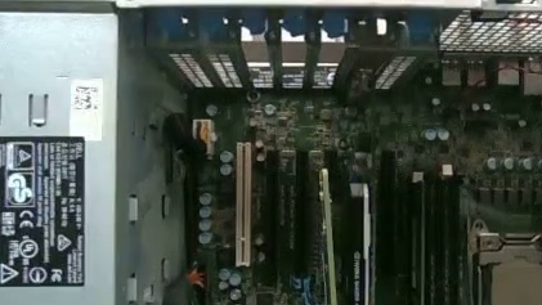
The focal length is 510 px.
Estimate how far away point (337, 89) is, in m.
0.35
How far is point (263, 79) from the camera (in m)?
0.34
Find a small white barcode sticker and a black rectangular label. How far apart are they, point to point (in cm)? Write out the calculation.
Small white barcode sticker: at (86, 95), depth ≈ 22.0 cm
Black rectangular label: at (26, 210), depth ≈ 21.8 cm
Difference in the image plane ≈ 5.6 cm
Depth difference = 22.0 − 21.8 = 0.2 cm
Total distance = √(difference in the image plane² + depth difference²) = √(5.6² + 0.2²) = 5.6 cm
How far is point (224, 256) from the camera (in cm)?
36.3
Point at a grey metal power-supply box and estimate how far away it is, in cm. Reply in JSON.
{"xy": [142, 66], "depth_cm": 25.7}
